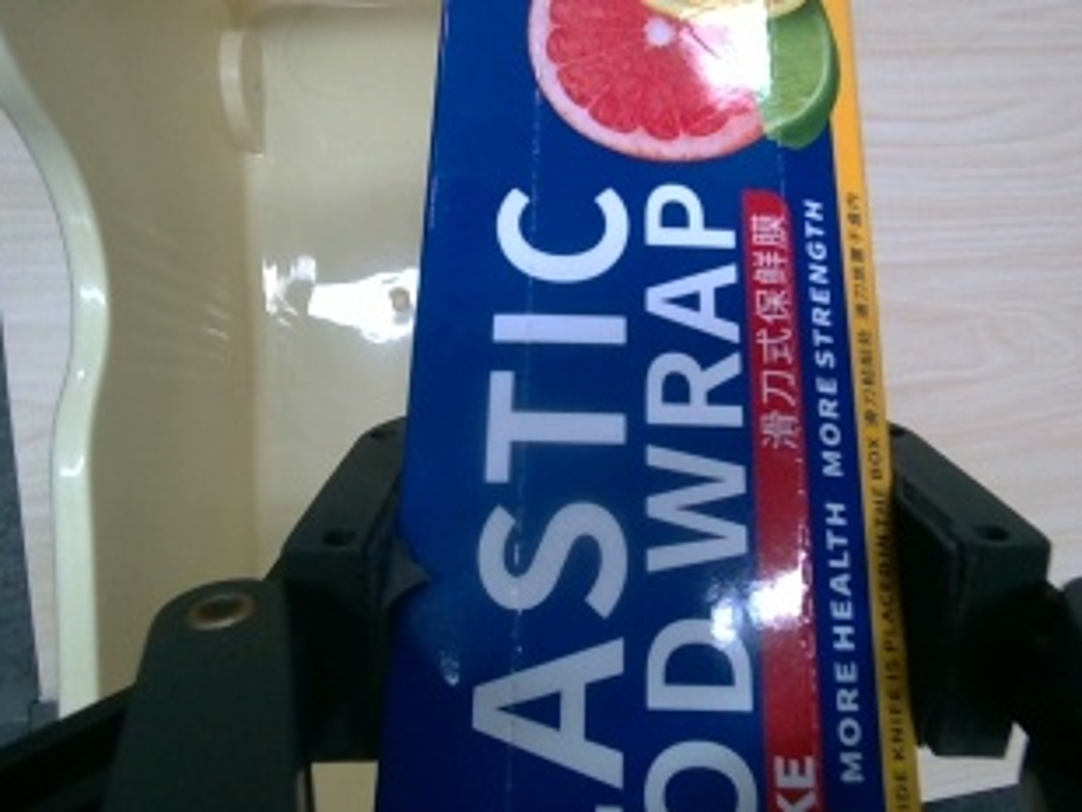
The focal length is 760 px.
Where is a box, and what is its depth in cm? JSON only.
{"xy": [653, 663], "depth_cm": 7.8}
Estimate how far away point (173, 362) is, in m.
0.261
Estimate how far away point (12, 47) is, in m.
0.180
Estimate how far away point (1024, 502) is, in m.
0.420
